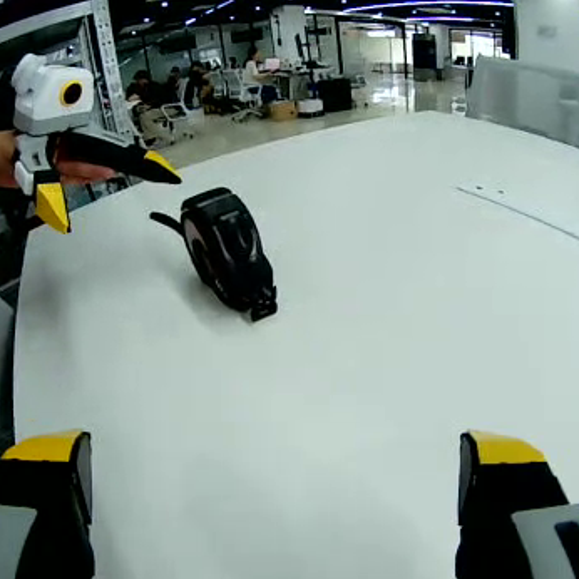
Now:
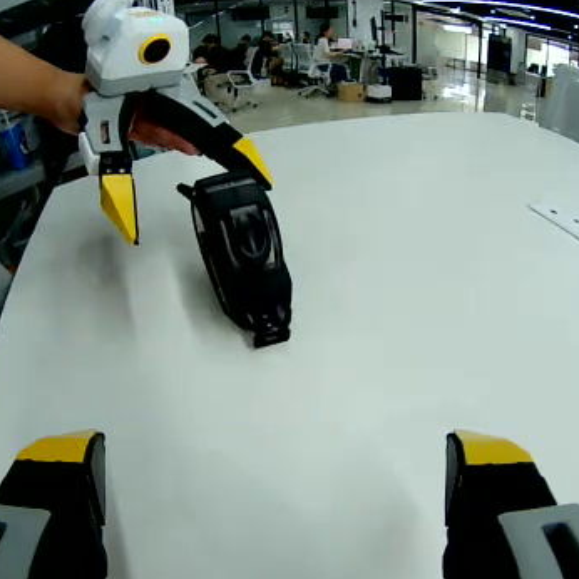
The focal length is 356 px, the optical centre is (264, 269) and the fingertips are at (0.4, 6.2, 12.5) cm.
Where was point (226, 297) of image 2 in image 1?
[223, 285]
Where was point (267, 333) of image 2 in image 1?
[260, 308]
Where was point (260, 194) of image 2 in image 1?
[238, 203]
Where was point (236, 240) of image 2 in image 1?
[228, 238]
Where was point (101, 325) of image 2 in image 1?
[111, 332]
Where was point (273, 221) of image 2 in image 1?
[251, 222]
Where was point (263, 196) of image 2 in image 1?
[240, 204]
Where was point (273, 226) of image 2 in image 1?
[252, 226]
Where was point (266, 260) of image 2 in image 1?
[250, 253]
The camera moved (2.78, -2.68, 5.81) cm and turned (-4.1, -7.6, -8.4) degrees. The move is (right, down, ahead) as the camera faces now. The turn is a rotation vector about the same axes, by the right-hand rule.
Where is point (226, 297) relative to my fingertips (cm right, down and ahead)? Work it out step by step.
Match in image 1: (223, 285)
Lens distortion: small
Without the rotation = (223, 285) rotated by (4.1, 7.6, 8.4) degrees = (270, 257)
Disparity in x = 270 - 226 = 44 px
Pixels from centre = 270 - 264 = 6 px
Depth = (focal length * move right - pixels from centre * move ahead) / disparity = (356 * 2.78 - 6 * 5.81) / 44 = (989.68 - 34.86) / 44 = 954.82 / 44 = 21.7 cm
Right of the camera = (x - centre x) * depth / focal length = (226 - 264) * 21.7 / 356 = -2.3 cm
Down from the camera = (y - centre y) * depth / focal length = (297 - 269) * 21.7 / 356 = 1.7 cm
Offset = (right, down, depth) - fingertips = (-2.3, 1.7, 21.7) - (0.4, 6.2, 12.5) = (-2.7, -4.5, 9.2) cm
Is that point where the fingertips would close? no
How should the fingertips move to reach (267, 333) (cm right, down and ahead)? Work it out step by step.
Match in image 1: (260, 308)
Lens distortion: small
Without the rotation = (260, 308) rotated by (4.1, 7.6, 8.4) degrees = (303, 285)
Disparity in y = 285 - 333 = -48 px
Pixels from centre = 285 - 269 = 16 px
Depth = (focal length * move down - pixels from centre * move ahead) / disparity = (356 * (-2.68) - 16 * 5.81) / (-48) = (-954.08 - 92.96) / (-48) = -1047.04 / (-48) = 21.8 cm
Right of the camera = (x - centre x) * depth / focal length = (267 - 264) * 21.8 / 356 = 0.2 cm
Down from the camera = (y - centre y) * depth / focal length = (333 - 269) * 21.8 / 356 = 3.9 cm
Offset = (right, down, depth) - fingertips = (0.2, 3.9, 21.8) - (0.4, 6.2, 12.5) = (-0.2, -2.3, 9.3) cm
Is that point where the fingertips would close? no
